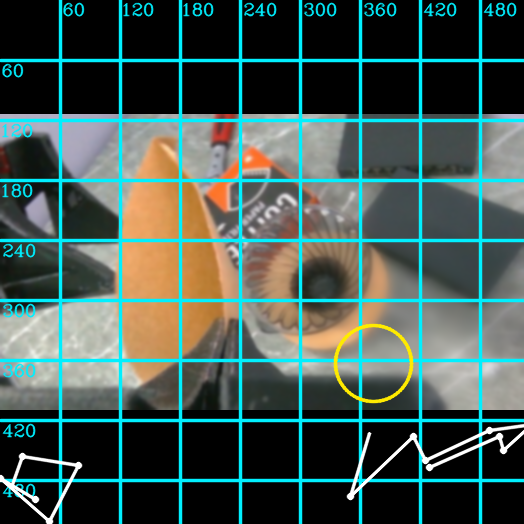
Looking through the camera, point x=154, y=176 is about six inches away.
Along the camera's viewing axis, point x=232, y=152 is twenty-four inches out.
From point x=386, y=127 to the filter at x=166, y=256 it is seventeen inches.
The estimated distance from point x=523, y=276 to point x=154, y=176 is sixteen inches.
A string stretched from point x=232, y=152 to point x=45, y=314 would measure seventeen inches.
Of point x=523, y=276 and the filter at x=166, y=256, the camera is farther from point x=523, y=276.
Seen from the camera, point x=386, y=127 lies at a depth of nineteen inches.
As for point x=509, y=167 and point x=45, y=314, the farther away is point x=45, y=314.
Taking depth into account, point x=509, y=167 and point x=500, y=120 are three inches apart.
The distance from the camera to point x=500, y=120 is eighteen inches.
